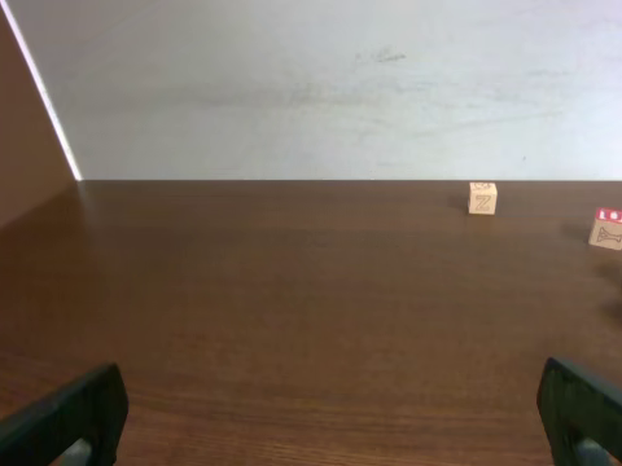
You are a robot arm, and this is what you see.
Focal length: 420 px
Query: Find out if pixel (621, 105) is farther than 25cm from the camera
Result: yes
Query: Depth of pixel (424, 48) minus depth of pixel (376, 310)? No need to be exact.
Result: 16cm
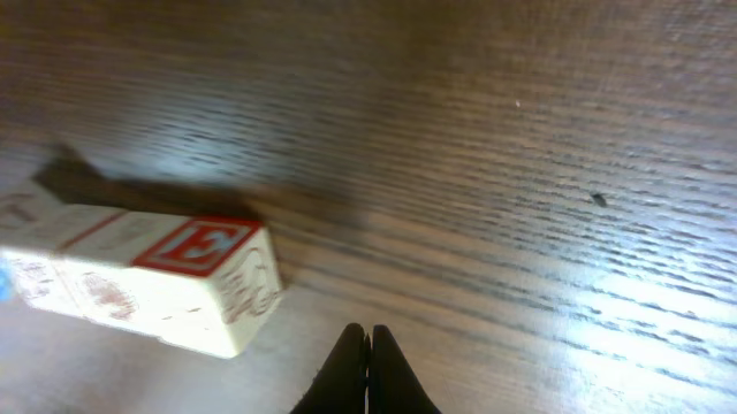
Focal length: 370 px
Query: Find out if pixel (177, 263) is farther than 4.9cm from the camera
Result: yes
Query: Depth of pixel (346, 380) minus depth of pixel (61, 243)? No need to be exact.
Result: -6cm
